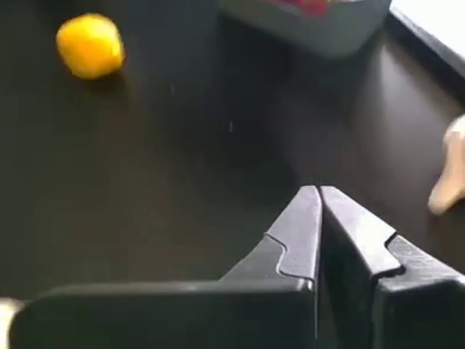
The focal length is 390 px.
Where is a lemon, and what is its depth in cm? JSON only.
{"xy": [89, 43], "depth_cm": 34.2}
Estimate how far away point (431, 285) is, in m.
0.04
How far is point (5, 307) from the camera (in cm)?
20.7
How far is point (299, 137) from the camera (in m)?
0.33
